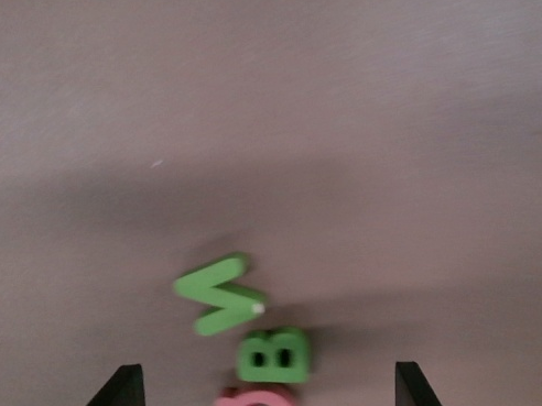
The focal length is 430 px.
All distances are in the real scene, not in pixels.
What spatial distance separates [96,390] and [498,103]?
0.750ft

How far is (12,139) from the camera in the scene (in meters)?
0.194

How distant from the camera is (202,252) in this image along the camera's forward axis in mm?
194

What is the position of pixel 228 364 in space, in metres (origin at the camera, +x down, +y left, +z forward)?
(0.078, 0.020, 0.204)

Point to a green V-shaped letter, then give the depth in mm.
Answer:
(219, 295), 190 mm

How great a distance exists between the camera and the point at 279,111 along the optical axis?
7.03 inches

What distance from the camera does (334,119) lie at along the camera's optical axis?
0.580 ft

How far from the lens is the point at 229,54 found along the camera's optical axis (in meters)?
0.177

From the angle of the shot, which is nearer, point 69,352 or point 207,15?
point 207,15

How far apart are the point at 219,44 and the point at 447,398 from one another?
7.52 inches

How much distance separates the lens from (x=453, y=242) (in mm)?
181

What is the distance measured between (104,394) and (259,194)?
9.6cm

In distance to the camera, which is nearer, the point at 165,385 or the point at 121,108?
the point at 121,108

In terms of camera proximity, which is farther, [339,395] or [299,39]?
[339,395]

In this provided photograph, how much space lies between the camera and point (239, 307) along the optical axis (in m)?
0.191

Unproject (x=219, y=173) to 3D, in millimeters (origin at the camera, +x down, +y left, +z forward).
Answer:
(-13, 22, 186)

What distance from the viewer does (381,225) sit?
18.3 cm

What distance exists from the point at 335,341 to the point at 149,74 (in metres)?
0.144
